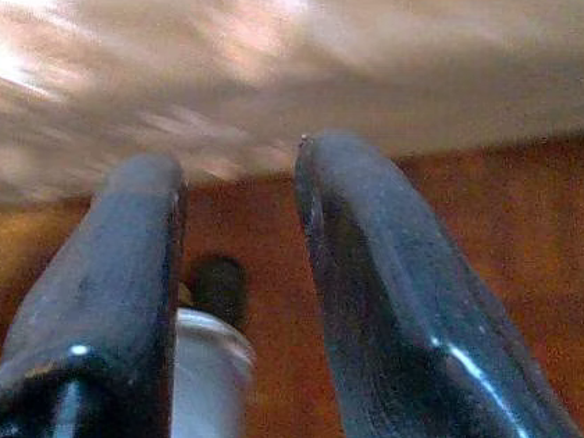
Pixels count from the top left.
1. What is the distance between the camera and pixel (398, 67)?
It's roughly 29.7cm from the lens.
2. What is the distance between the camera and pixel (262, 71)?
It's roughly 28.5cm from the lens.
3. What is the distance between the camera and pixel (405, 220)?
It's roughly 6.9cm from the lens.
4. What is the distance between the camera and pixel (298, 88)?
It's roughly 30.3cm from the lens.
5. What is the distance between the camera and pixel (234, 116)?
It's roughly 32.4cm from the lens.
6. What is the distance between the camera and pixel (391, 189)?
It's roughly 7.4cm from the lens.
